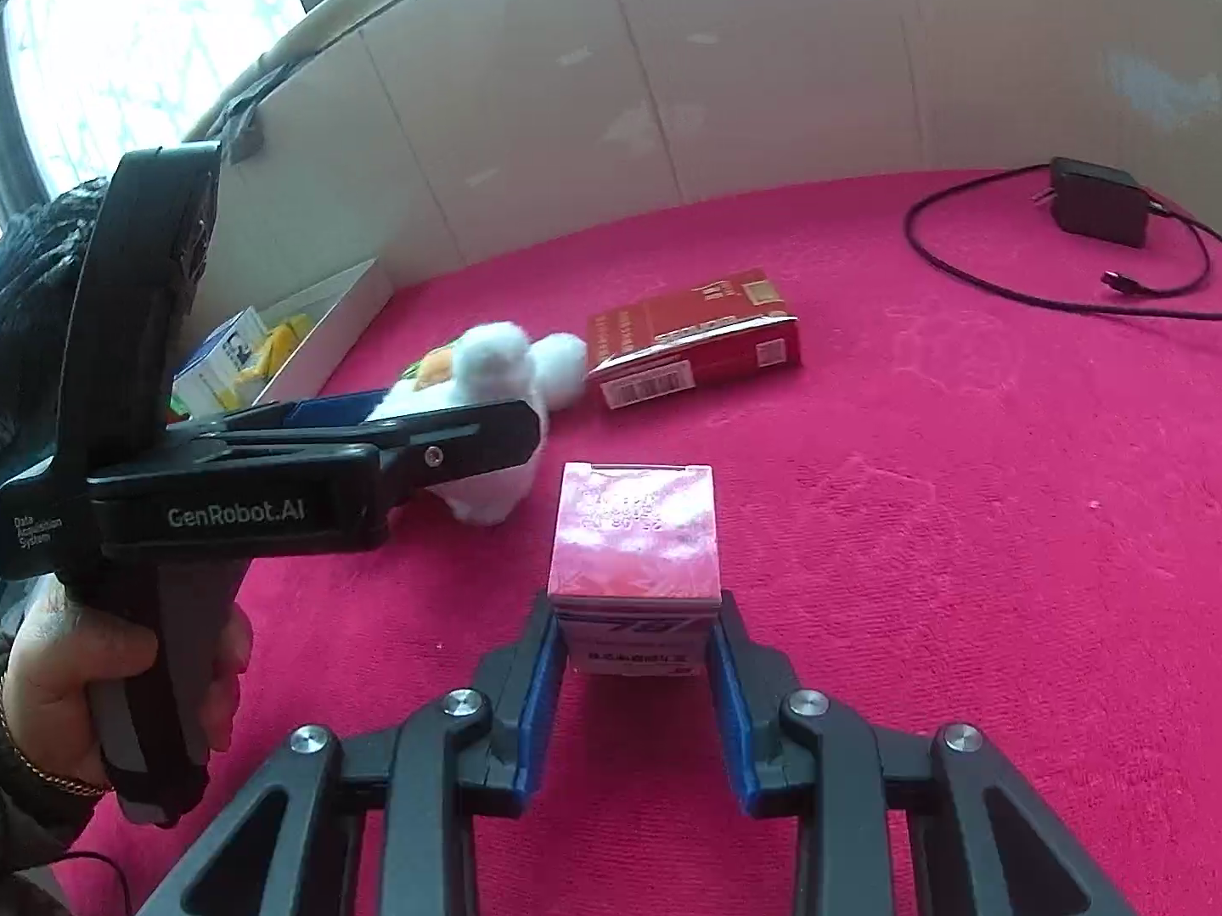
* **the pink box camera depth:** 3.8 in
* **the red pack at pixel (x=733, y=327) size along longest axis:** 3.2 in
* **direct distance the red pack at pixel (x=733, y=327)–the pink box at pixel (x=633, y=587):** 5.0 in
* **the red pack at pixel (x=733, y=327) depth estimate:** 7.5 in
